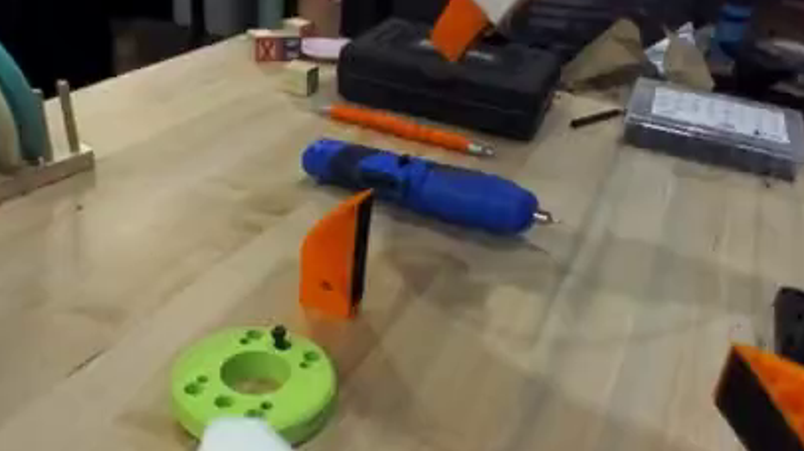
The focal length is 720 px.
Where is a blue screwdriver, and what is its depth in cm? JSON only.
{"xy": [466, 196], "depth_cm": 58.2}
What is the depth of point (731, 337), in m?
0.518
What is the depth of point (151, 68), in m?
0.850
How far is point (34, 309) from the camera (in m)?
0.453
